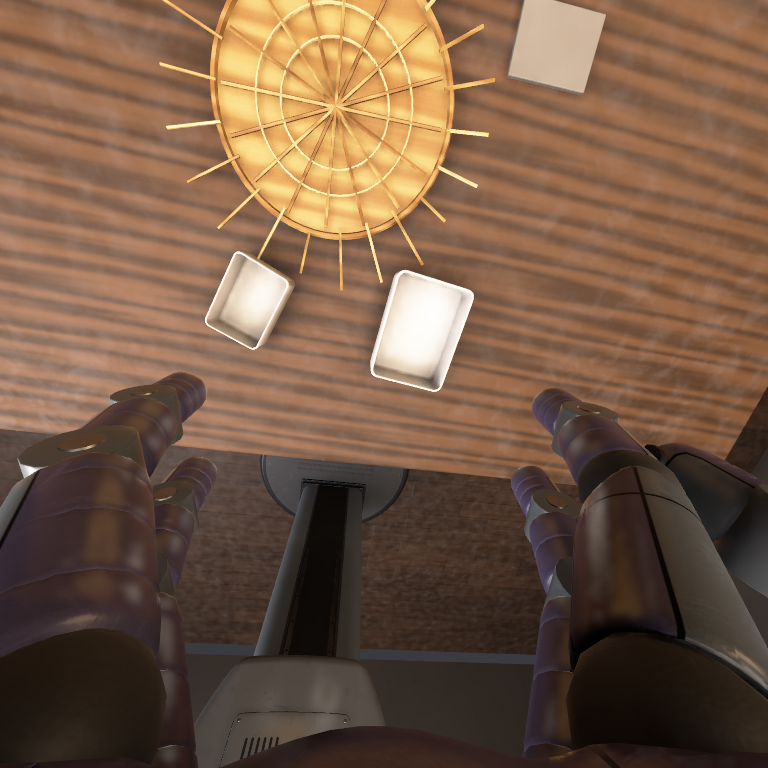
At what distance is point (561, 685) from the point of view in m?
0.07

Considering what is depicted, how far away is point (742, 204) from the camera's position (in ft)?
1.71

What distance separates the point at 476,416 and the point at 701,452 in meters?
0.55

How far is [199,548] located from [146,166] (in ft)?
5.84

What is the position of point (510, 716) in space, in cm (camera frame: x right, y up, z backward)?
(76.0, -199.7, -181.4)

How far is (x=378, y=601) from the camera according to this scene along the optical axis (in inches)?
71.39

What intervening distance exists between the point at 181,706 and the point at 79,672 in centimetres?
5.4

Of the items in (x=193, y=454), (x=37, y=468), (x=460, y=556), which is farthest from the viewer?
(x=460, y=556)

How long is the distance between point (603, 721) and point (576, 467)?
7.0 cm

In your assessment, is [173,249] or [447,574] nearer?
[173,249]

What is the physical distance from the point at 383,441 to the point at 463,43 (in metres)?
0.65

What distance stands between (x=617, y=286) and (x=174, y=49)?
30.72 inches

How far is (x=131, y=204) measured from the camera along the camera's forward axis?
46.9 centimetres

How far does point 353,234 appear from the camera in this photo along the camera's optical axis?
1.585 ft

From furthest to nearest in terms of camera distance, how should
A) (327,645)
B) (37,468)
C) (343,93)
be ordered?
1. (327,645)
2. (343,93)
3. (37,468)

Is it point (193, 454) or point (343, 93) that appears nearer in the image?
point (343, 93)

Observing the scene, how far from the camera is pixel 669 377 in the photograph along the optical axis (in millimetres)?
619

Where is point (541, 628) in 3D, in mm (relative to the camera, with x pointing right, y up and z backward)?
(46, -72, -88)

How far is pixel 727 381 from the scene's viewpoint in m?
0.63

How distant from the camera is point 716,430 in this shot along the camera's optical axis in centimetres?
66.8

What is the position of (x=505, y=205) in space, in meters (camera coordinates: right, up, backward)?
(0.201, 0.295, -0.500)

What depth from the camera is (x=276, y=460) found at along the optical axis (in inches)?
46.08

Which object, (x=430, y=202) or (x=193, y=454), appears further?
(x=193, y=454)
